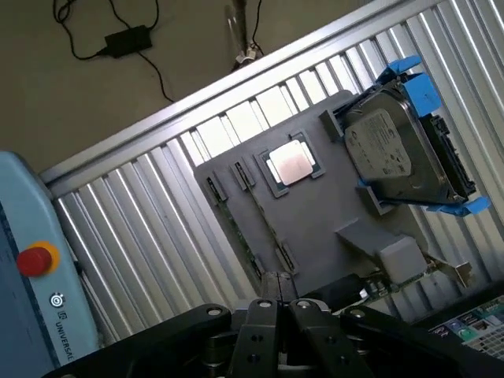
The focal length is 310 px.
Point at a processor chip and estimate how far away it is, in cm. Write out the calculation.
Pixel: (291, 161)
Edge pixels: (272, 172), (309, 153)
Span in the image = √((309 − 272)² + (172 − 153)²) = 42 px
Physical span ≈ 4.7 cm
Depth = focal length × physical span ÷ span in the image = 310 × 4.7 ÷ 42 = 34.7 cm
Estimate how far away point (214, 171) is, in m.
0.364
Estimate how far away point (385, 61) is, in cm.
36.9
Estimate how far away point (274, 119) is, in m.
0.369
